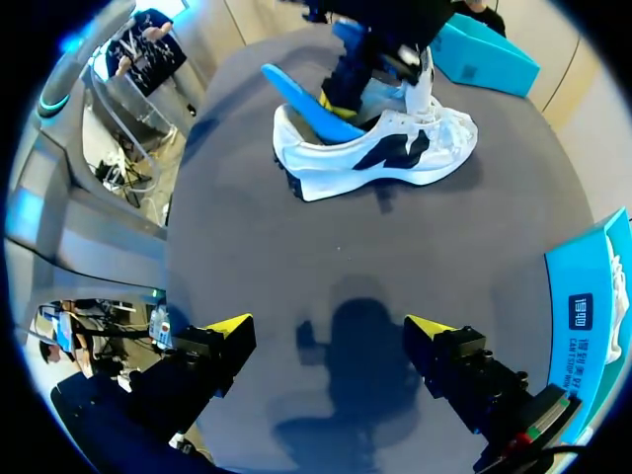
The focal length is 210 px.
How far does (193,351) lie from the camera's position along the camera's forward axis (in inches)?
2.27

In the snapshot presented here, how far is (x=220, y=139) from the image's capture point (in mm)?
341

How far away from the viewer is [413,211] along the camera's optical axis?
0.822ft

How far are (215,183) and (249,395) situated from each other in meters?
0.343

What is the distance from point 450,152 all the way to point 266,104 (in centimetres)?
36.2

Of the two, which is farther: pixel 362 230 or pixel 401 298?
pixel 362 230

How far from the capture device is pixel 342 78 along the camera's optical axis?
0.143 meters

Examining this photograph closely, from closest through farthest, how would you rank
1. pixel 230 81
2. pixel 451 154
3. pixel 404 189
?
pixel 451 154 → pixel 404 189 → pixel 230 81

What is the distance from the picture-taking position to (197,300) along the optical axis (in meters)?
0.263

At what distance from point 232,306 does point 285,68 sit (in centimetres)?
55.4

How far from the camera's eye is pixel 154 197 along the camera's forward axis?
1403mm

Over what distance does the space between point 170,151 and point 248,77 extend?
1.876m

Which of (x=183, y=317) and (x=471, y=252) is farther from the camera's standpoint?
(x=183, y=317)

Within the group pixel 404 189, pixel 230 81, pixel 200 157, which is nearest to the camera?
pixel 404 189

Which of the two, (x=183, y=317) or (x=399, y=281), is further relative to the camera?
(x=183, y=317)

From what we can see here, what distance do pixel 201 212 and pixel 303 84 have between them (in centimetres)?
33.7

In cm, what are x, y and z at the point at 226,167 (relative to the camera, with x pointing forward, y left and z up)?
(31.6, 18.1, 13.3)

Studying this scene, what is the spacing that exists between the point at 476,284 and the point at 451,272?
4.2 centimetres

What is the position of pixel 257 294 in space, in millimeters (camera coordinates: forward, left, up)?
(253, 94, -67)

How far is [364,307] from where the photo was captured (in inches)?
9.11

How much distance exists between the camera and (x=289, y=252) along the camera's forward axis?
26.1 centimetres

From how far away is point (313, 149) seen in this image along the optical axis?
0.193 m

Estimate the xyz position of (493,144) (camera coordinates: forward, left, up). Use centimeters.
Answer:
(25.7, -29.7, 17.8)
